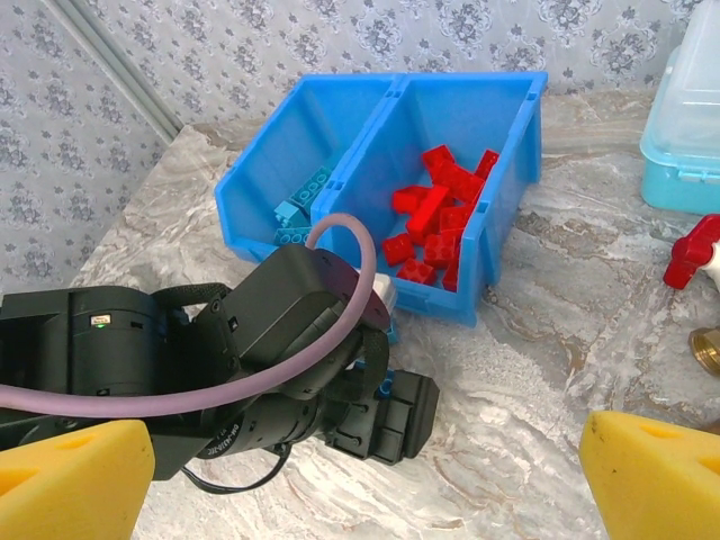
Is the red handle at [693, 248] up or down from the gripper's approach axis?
Down.

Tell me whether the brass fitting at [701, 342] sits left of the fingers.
No.

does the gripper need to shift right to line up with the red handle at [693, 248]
Yes.

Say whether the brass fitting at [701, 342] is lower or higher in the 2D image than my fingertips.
Higher.

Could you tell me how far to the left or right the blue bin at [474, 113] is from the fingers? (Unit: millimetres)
122 millimetres right.

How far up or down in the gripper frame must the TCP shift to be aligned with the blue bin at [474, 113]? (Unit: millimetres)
24 millimetres up.

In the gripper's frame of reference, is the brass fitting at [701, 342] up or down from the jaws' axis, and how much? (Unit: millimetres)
120 millimetres down.

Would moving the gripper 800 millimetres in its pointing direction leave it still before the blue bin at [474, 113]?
No.

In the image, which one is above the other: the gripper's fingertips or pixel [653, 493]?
The gripper's fingertips.

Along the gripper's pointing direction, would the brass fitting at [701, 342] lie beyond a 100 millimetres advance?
Yes.

